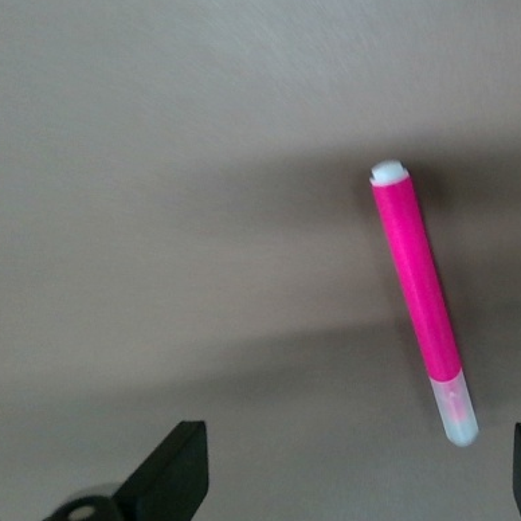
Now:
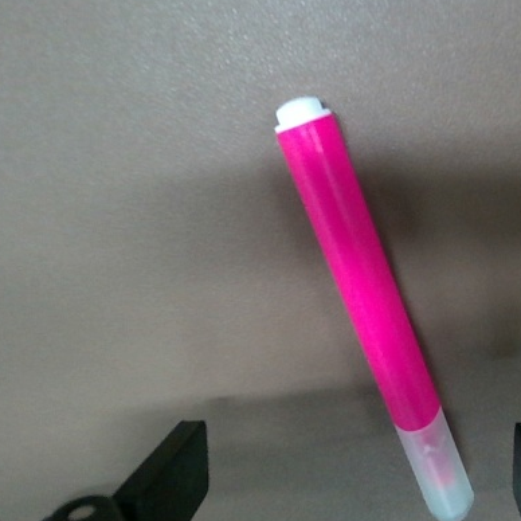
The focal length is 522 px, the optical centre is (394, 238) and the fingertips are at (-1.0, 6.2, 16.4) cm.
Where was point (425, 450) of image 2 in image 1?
[450, 395]
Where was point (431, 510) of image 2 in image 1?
[449, 437]
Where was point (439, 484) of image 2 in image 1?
[456, 419]
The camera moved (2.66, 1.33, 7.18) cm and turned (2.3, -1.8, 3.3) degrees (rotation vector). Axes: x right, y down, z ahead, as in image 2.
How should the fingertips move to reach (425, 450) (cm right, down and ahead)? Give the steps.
Same point in image 1: (450, 395)
Lens distortion: small
Without the rotation = (450, 395) rotated by (-2.3, 1.8, -3.3) degrees = (477, 415)
Parallax in x = 477 - 425 = 52 px
Pixels from centre = 477 - 394 = 83 px
Depth = (focal length * move right - pixels from centre * move ahead) / parallax = (522 * 2.66 - 83 * 7.18) / 52 = (1388.52 - 595.94) / 52 = 792.58 / 52 = 15.2 cm
Right of the camera = (x - centre x) * depth / focal length = (425 - 394) * 15.2 / 522 = 0.9 cm
Down from the camera = (y - centre y) * depth / focal length = (450 - 238) * 15.2 / 522 = 6.2 cm
Offset = (right, down, depth) - fingertips = (0.9, 6.2, 15.2) - (-1.0, 6.2, 16.4) = (1.9, 0.0, -1.2) cm
Would the fingertips close on that exact spot? yes
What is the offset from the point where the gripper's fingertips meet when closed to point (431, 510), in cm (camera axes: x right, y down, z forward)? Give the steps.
Same point in image 1: (449, 437)
Lens distortion: small
Without the rotation = (449, 437) rotated by (-2.3, 1.8, -3.3) degrees = (479, 458)
Parallax in y = 458 - 510 = -52 px
Pixels from centre = 458 - 238 = 220 px
Depth = (focal length * move down - pixels from centre * move ahead) / parallax = (522 * 1.33 - 220 * 7.18) / (-52) = (694.26 - 1579.6) / (-52) = -885.34 / (-52) = 17.0 cm
Right of the camera = (x - centre x) * depth / focal length = (431 - 394) * 17.0 / 522 = 1.2 cm
Down from the camera = (y - centre y) * depth / focal length = (510 - 238) * 17.0 / 522 = 8.9 cm
Offset = (right, down, depth) - fingertips = (1.2, 8.9, 17.0) - (-1.0, 6.2, 16.4) = (2.2, 2.7, 0.6) cm
Would the fingertips close on that exact spot? no
